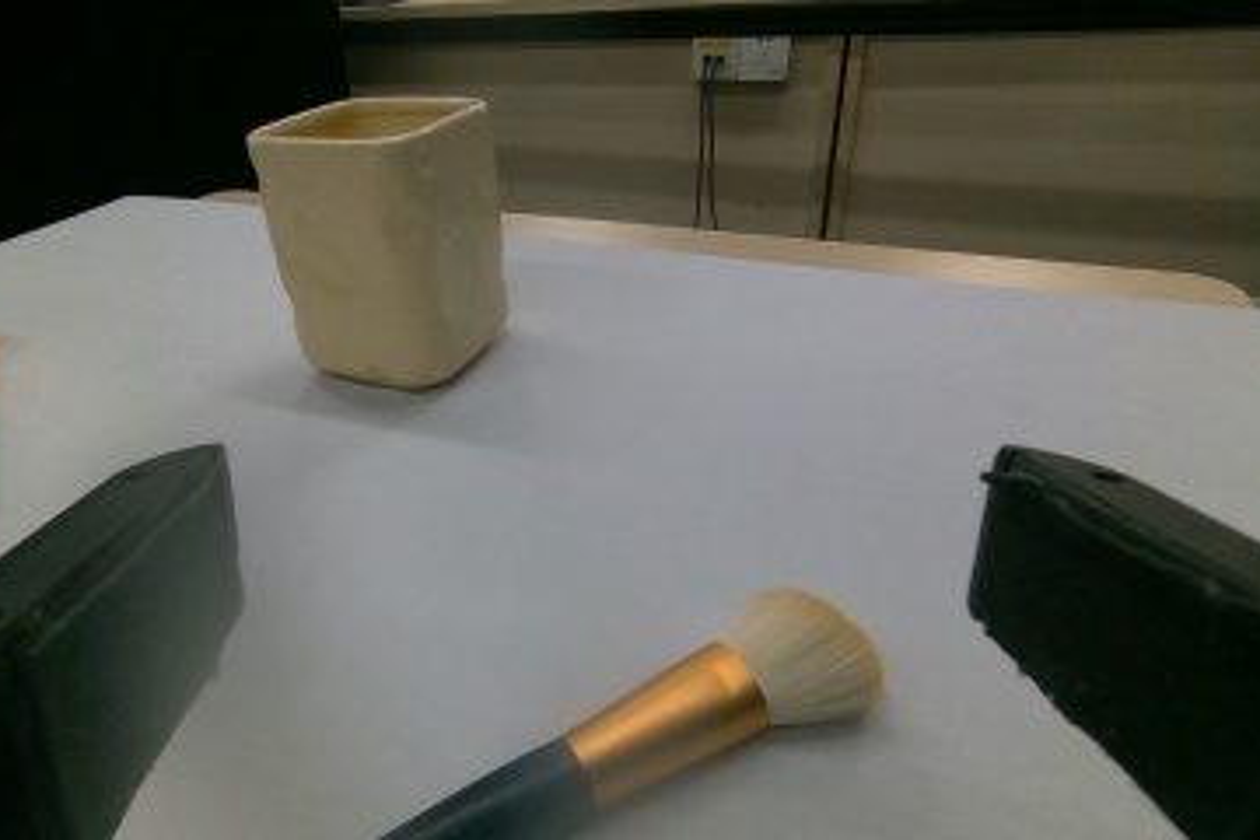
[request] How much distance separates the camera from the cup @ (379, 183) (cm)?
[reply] 28.0
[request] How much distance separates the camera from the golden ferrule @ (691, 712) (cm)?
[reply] 17.4
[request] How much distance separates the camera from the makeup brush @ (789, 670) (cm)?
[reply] 17.8
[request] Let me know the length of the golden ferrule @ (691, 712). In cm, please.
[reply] 4.6
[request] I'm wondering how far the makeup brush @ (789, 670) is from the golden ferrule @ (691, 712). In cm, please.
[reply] 2.5
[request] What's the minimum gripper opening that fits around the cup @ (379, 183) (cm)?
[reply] 9.5
